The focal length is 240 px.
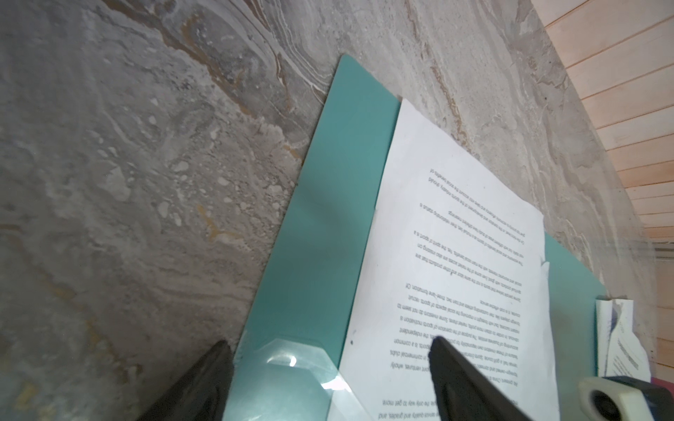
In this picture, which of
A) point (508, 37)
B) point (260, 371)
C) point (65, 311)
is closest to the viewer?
point (65, 311)

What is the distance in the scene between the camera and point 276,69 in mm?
117

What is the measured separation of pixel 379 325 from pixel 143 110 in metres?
0.148

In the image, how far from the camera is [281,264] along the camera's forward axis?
11.2 centimetres

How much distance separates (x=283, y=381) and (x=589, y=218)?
1.541ft

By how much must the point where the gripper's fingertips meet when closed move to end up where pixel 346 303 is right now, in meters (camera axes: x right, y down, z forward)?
(0.010, -0.007, 0.034)

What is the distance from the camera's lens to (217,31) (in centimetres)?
10.4

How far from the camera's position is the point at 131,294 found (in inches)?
3.33

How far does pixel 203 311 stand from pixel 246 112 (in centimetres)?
8.2

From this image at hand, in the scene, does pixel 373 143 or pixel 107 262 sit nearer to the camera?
pixel 107 262

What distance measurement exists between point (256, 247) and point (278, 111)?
63 millimetres

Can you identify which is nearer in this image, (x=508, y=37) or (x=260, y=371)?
(x=260, y=371)

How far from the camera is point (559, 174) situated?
0.963ft

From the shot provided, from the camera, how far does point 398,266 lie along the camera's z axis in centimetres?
14.8

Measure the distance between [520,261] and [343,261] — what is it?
20.4 centimetres

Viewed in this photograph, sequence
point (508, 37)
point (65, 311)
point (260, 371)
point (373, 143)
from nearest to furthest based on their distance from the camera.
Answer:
point (65, 311), point (260, 371), point (373, 143), point (508, 37)

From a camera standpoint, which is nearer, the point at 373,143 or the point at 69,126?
the point at 69,126

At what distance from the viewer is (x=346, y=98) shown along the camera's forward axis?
0.448 feet

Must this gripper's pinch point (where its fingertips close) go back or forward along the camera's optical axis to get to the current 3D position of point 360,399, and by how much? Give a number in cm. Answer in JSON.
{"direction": "forward", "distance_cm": 3.5}

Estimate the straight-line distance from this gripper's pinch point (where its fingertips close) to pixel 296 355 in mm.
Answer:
26

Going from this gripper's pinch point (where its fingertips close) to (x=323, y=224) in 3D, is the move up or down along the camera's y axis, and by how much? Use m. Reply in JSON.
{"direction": "up", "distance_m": 0.047}

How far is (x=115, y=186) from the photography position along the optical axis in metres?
0.084

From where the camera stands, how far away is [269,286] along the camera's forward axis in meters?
0.108

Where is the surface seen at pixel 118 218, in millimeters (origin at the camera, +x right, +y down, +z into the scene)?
(-75, 0, 84)

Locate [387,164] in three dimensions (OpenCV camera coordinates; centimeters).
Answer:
(3.7, -3.1, 14.9)

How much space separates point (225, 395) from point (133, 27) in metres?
0.134

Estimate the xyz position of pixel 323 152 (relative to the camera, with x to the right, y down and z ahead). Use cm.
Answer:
(-0.4, -3.2, 12.7)
